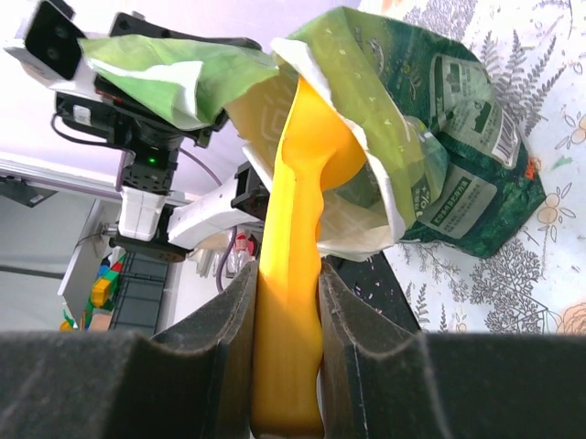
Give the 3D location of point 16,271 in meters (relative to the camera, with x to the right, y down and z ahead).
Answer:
(-2.212, 0.382, 2.846)

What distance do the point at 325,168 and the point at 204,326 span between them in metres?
0.109

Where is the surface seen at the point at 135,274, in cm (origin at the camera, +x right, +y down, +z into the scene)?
(-122.8, 39.8, 277.8)

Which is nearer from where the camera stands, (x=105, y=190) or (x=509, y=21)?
(x=509, y=21)

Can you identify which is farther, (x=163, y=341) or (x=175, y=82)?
(x=175, y=82)

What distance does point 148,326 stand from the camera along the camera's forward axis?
2.427m

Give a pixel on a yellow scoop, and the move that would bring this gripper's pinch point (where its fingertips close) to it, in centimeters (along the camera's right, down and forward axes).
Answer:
(295,229), offset (0.2, -1.7, -0.9)

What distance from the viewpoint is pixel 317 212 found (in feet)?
0.492

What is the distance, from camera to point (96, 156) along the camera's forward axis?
0.772m

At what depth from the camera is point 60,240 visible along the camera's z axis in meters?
3.098

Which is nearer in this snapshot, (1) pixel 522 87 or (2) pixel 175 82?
(2) pixel 175 82

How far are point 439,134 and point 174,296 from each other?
2.776 meters

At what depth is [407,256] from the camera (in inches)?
13.94

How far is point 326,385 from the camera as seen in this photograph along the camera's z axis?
0.097 meters

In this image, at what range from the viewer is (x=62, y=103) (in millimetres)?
328

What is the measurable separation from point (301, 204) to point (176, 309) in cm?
273.7

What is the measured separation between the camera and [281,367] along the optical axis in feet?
0.347

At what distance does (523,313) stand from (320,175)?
0.173 m
